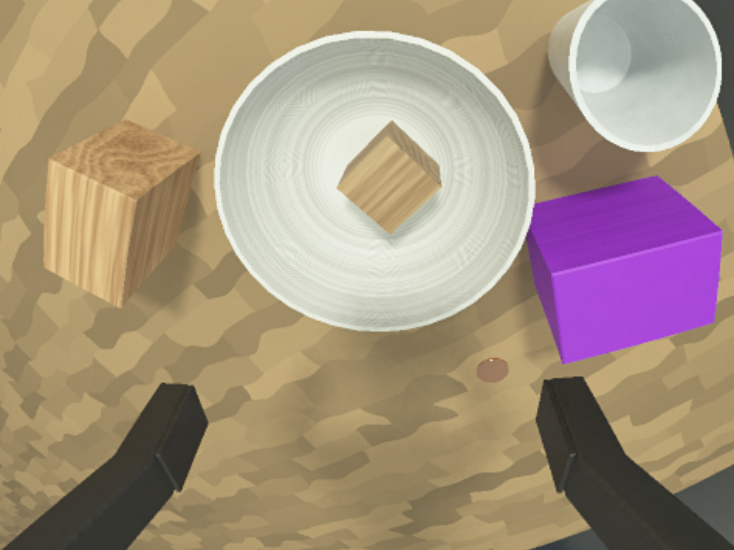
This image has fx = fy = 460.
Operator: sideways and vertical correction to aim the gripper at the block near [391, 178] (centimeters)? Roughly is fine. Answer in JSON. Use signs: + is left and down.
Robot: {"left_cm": 0, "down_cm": -2}
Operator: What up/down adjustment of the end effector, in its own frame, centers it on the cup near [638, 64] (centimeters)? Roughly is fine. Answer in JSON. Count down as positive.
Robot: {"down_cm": -9}
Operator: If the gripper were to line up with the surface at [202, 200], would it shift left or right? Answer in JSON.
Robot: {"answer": "left"}
